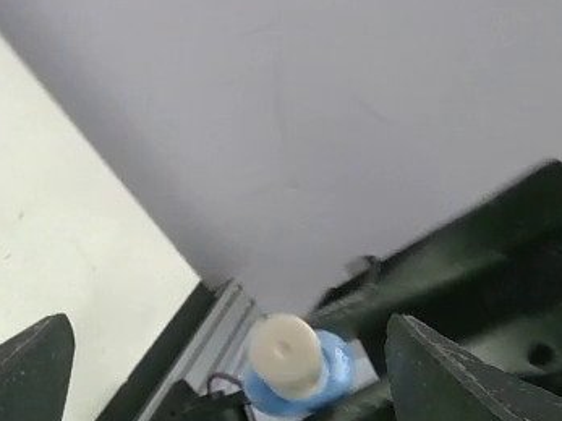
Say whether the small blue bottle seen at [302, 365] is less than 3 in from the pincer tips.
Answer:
yes
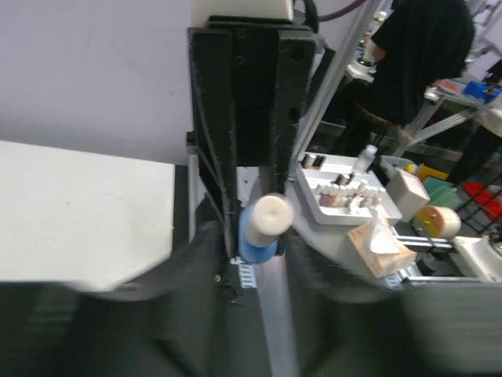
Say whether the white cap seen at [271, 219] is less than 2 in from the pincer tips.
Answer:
yes
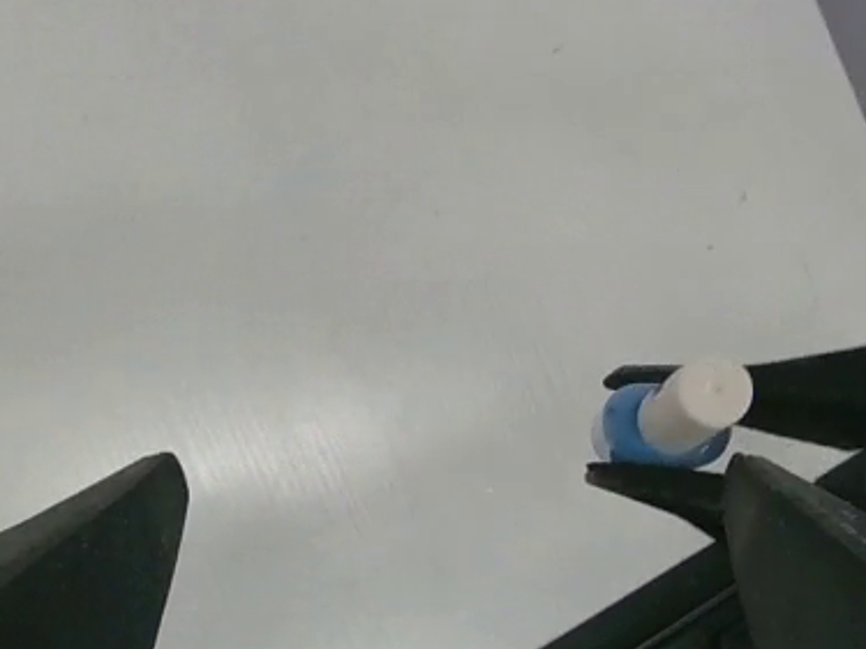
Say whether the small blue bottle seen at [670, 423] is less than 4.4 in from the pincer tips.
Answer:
yes
